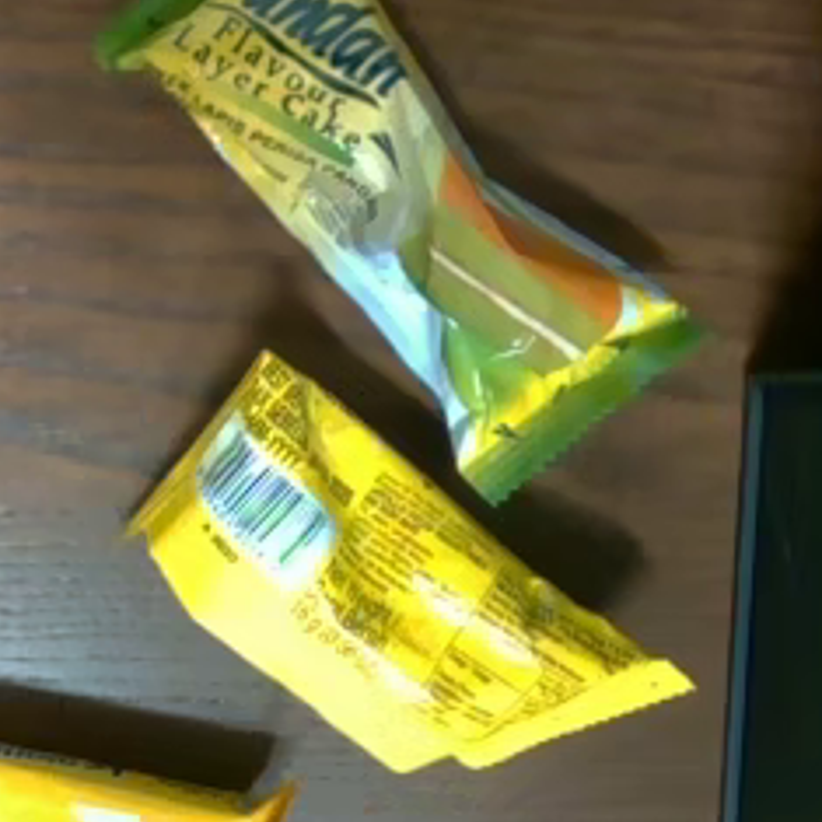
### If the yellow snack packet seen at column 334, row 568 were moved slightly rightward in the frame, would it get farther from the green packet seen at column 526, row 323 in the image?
no

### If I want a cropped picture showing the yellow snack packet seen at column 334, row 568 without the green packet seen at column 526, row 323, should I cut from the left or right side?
right

